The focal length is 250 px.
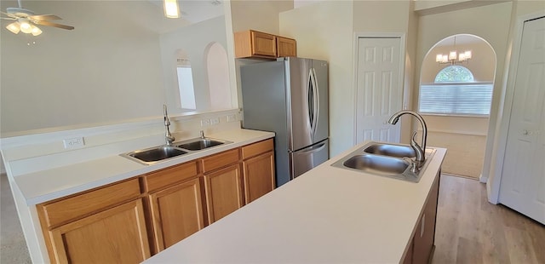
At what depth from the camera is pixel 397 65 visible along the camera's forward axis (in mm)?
3354

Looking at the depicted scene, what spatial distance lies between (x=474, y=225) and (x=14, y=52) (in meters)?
7.10

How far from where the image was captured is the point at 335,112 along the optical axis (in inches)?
140

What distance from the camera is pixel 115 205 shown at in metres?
1.61

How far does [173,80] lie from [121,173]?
194 inches

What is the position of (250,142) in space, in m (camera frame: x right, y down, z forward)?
(-0.22, 0.11, 2.57)

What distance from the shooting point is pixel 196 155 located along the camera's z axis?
2.06m

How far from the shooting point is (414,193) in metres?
1.17

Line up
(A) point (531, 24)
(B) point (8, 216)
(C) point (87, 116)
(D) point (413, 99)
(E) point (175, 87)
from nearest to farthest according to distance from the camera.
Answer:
(A) point (531, 24) → (B) point (8, 216) → (D) point (413, 99) → (C) point (87, 116) → (E) point (175, 87)

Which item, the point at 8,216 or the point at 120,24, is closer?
the point at 8,216

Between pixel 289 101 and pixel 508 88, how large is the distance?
2.33 m

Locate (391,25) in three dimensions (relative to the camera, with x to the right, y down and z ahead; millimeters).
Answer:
(1555, -1388, 3281)

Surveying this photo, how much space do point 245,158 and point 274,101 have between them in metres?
0.76

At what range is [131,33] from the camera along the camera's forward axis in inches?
222

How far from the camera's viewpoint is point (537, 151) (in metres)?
2.43

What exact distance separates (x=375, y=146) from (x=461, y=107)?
6.62 metres

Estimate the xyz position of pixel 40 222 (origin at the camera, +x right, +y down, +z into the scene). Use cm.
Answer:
(-125, 49, 135)

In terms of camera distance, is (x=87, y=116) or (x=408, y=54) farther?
(x=87, y=116)

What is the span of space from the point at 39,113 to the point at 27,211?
14.6 feet

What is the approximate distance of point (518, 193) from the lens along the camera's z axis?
2.64 meters

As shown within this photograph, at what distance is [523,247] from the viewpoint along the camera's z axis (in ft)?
7.02

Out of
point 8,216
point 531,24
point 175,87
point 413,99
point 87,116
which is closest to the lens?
point 531,24

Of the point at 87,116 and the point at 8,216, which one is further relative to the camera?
the point at 87,116
